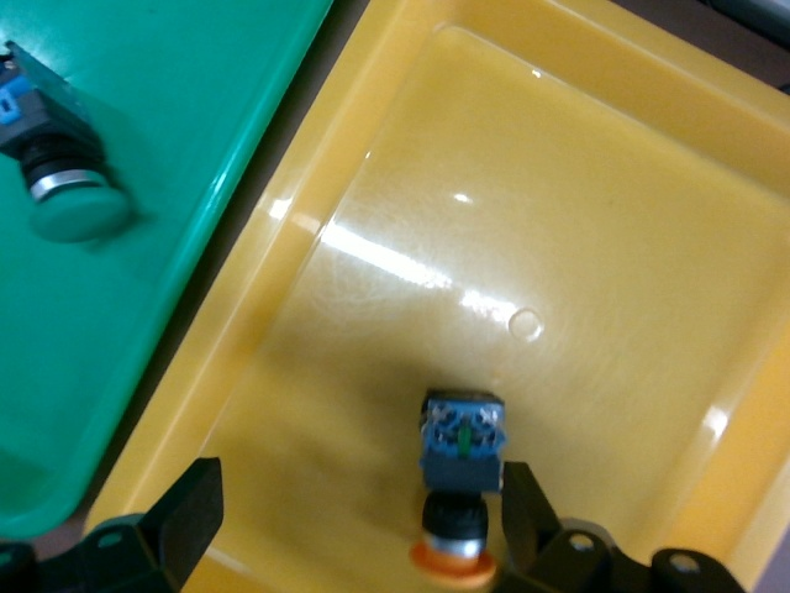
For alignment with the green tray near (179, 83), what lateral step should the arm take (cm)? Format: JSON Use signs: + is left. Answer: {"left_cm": 9.5}
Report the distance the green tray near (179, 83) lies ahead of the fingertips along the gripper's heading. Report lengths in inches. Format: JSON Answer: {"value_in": 3.4}
